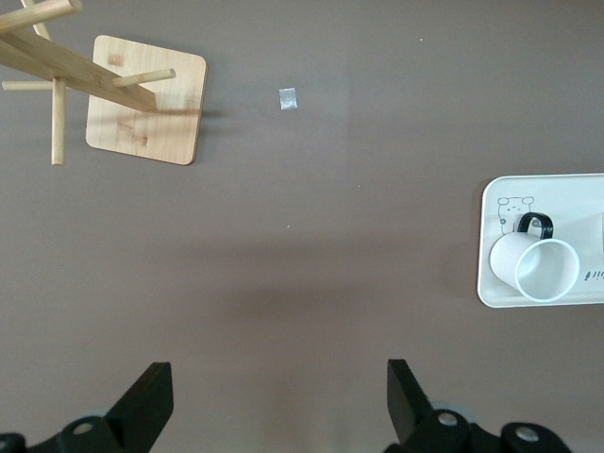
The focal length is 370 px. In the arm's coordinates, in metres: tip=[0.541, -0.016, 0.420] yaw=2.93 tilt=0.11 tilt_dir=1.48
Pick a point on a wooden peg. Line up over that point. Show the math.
Wooden peg: at (59, 98)
Where the gripper would land: (294, 217)
Error right in the picture ~ -0.204 m
Error up in the picture ~ 0.150 m
Picture right, in the arm's axes = (cos(yaw), sin(yaw)) = (cos(2.93), sin(2.93)) = (-0.978, 0.210)
Picture up, in the arm's axes = (-sin(yaw), cos(yaw)) = (-0.210, -0.978)
Move = error right * picture right + error up * picture up = -0.204 * (-0.978, 0.210) + 0.150 * (-0.210, -0.978) = (0.168, -0.190) m
New position = tip + move = (0.541, -0.016) + (0.168, -0.190) = (0.709, -0.206) m
Distance to move = sqrt(0.168**2 + (-0.190)**2) = 0.254 m
Lined up to begin with (within 0.02 m)? 0.254 >= 0.02, so no
